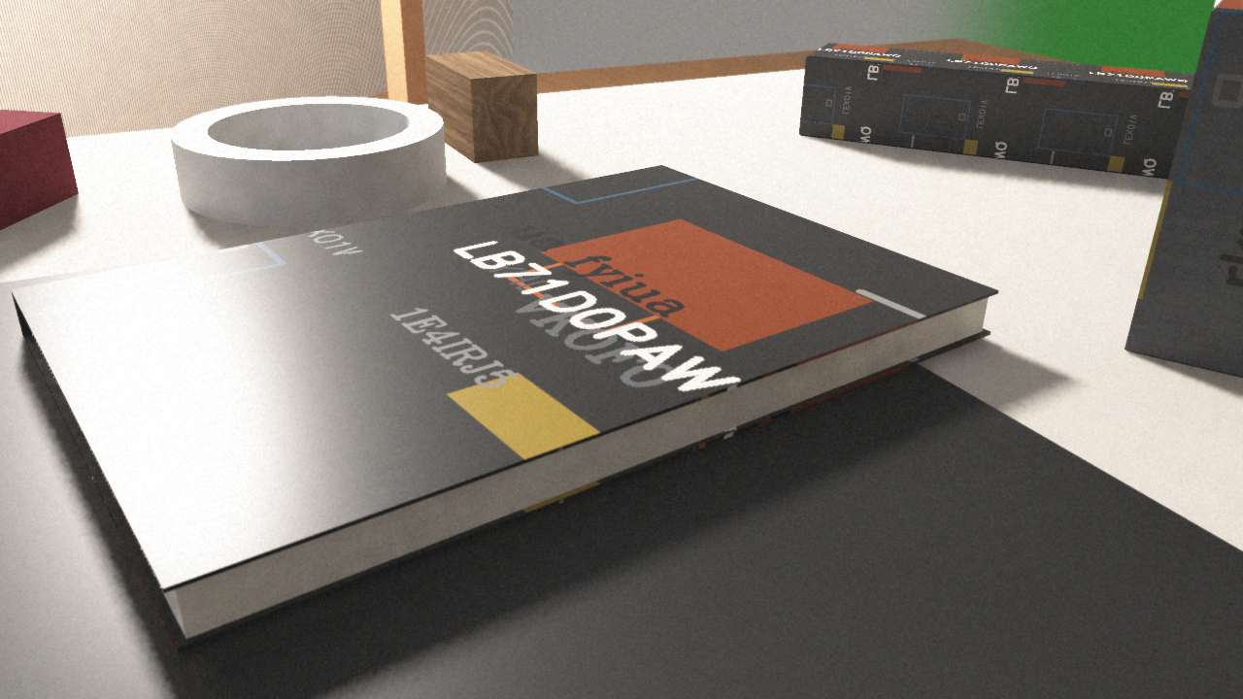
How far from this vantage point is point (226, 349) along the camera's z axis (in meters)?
0.240

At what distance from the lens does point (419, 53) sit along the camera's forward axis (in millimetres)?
1917

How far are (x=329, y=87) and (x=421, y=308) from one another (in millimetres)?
4085

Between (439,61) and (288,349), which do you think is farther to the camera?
(439,61)

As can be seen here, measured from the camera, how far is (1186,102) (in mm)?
421

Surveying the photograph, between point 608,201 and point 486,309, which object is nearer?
point 486,309

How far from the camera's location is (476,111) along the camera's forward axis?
0.432 m

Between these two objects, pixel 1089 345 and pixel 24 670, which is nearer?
pixel 24 670

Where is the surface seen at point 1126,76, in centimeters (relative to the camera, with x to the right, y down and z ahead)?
(21.9, -11.9, 44.4)

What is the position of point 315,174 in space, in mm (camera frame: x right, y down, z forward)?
(-107, -61, 357)

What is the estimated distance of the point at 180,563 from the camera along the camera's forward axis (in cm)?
16.8

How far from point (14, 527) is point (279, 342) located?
69 millimetres

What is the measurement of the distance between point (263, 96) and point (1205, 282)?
3.895 meters

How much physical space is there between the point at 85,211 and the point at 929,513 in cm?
32.0

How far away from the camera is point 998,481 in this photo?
0.219 metres

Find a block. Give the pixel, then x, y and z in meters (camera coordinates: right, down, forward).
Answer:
(484, 105), at (-0.058, -0.103, 0.432)

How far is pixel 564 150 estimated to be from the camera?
461 mm

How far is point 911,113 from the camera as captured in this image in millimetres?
467
